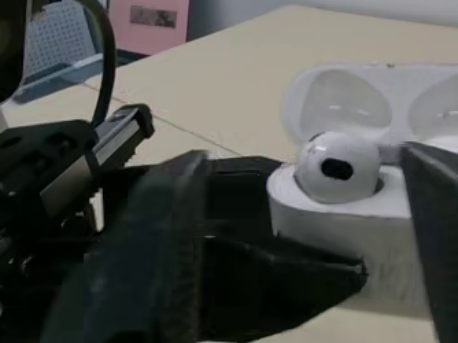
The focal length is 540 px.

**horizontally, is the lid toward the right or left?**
right

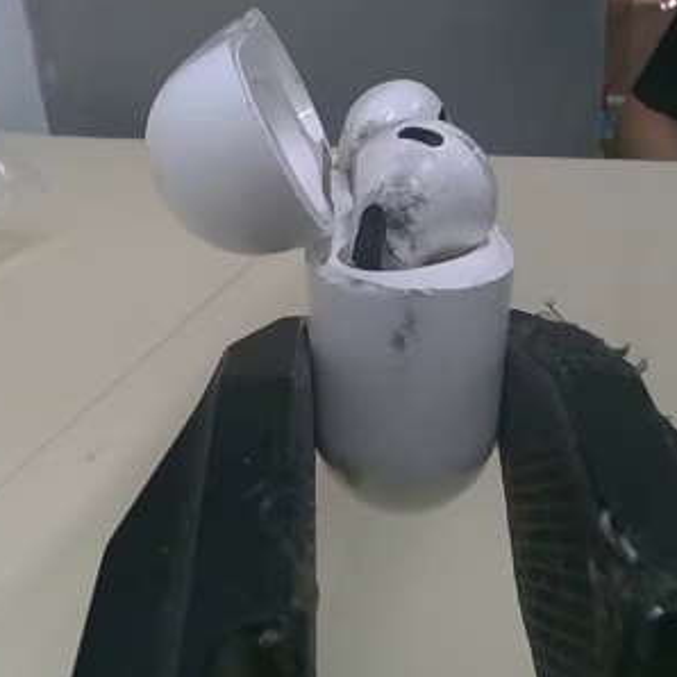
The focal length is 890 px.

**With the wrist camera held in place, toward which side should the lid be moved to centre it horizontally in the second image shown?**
right

